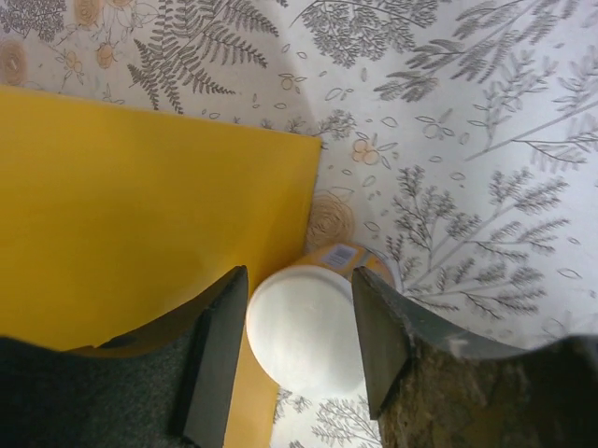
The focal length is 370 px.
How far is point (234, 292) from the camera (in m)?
0.121
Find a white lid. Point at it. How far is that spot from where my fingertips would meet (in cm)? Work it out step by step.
Where the fingertips would meet: pixel (300, 273), depth: about 14.9 cm
White lid: pixel (302, 329), depth: about 17.2 cm
Forward = object depth - fingertip depth = 17.2 - 14.9 = 2.3 cm
Right of the fingertips: about 0.1 cm
Down from the fingertips: about 2.9 cm
Straight-line distance = sqrt(forward^2 + right^2 + down^2) = sqrt(2.3^2 + 0.1^2 + 2.9^2) = 3.7 cm
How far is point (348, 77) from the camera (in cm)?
21.7
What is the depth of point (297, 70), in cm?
22.8
